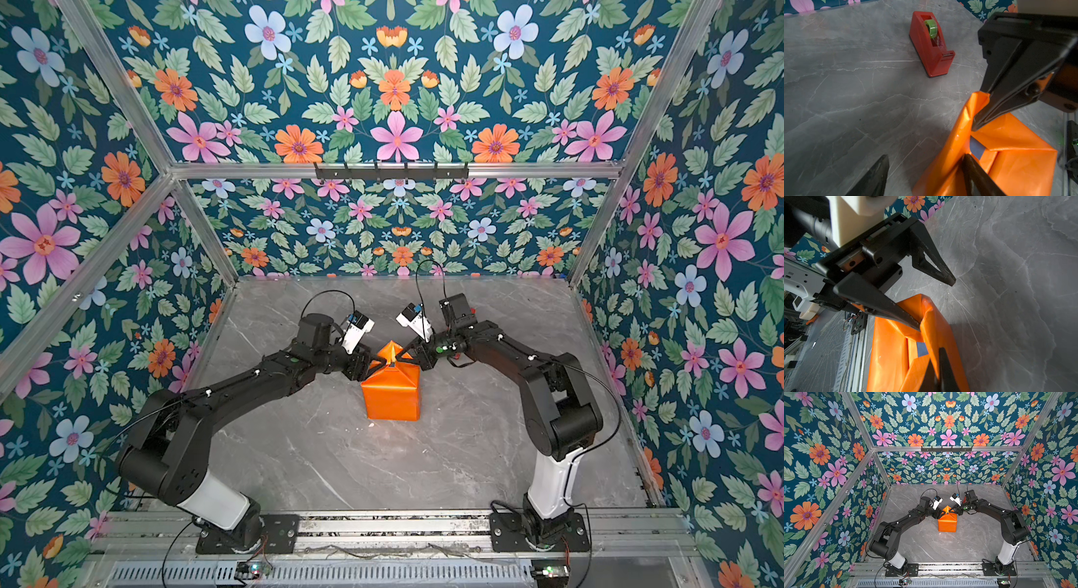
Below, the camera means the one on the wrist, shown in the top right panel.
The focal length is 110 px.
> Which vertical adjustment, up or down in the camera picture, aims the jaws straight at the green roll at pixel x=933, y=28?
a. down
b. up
b
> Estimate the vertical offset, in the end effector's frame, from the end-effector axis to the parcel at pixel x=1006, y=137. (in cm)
0.2 centimeters up.
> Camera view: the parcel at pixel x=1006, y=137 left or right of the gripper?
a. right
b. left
a
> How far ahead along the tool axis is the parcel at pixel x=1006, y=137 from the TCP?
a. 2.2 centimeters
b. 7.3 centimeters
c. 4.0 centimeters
a
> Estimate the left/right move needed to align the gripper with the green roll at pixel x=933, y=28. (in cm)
2.0 centimeters right.
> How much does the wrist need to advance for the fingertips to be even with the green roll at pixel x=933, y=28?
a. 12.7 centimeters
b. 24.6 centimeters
b
